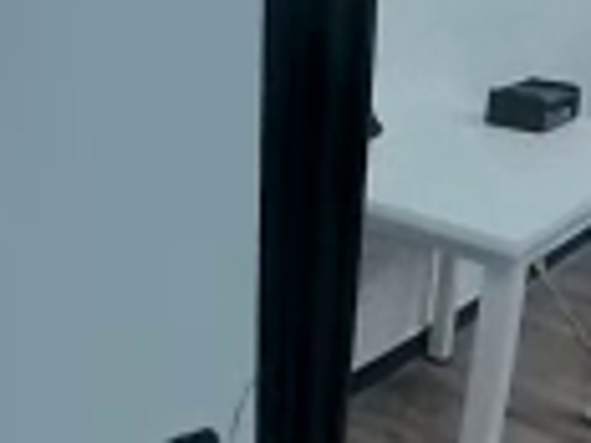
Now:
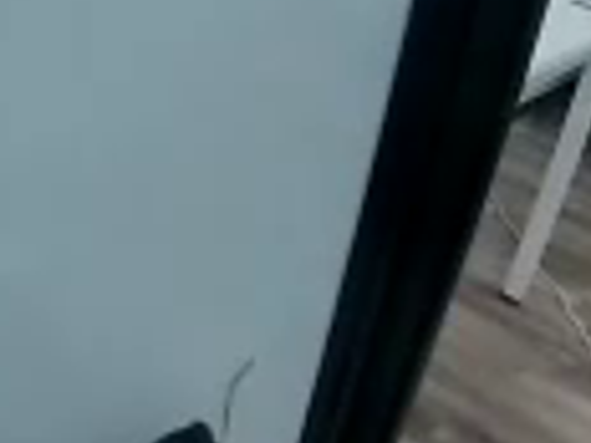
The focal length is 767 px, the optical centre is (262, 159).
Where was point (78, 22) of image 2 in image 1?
out of view
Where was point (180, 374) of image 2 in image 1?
out of view
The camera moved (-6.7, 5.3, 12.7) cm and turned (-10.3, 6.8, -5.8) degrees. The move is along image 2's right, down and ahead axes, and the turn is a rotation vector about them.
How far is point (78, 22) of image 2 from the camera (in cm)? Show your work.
In image 1: out of view, so can't triangulate
Depth ≈ 7.7 cm
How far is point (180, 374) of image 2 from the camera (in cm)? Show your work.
In image 1: out of view, so can't triangulate
Depth ≈ 12.4 cm
